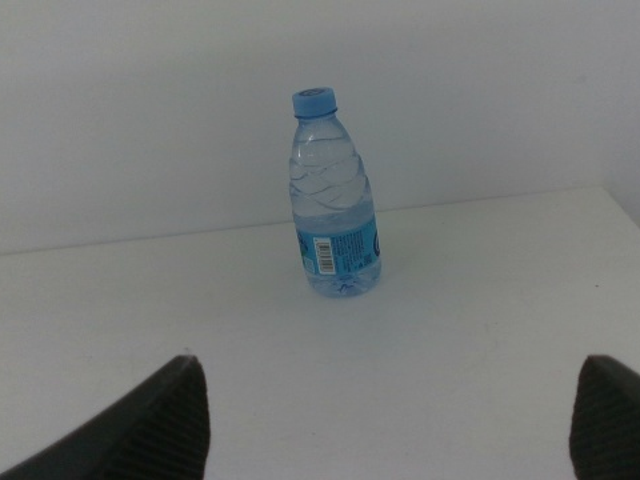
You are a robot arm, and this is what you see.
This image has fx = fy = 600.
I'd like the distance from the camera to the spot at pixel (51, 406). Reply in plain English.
It's roughly 42.9cm from the lens.
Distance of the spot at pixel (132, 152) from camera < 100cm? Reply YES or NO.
YES
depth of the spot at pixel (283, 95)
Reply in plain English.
It's roughly 59.8cm from the lens.
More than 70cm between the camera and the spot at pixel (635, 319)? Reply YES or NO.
NO
